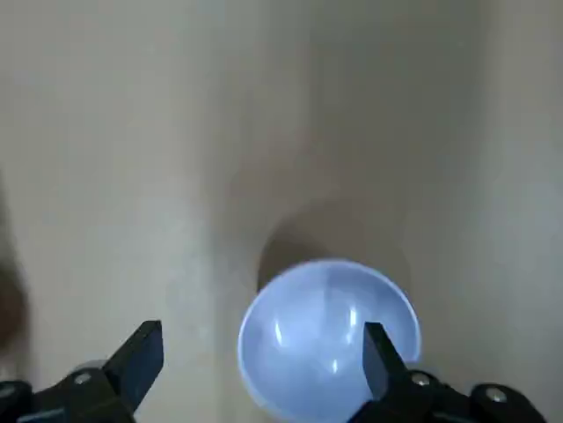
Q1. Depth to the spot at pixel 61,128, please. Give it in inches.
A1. 10.2 inches or so.

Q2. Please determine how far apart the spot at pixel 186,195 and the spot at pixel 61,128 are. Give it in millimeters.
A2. It comes to 107 millimeters.

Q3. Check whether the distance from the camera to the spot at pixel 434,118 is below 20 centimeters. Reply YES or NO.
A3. NO

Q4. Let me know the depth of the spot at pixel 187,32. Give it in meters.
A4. 0.249 meters from the camera.

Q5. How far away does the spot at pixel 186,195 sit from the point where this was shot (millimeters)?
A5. Its depth is about 270 millimeters.

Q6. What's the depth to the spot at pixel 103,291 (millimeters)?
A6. 281 millimeters from the camera.

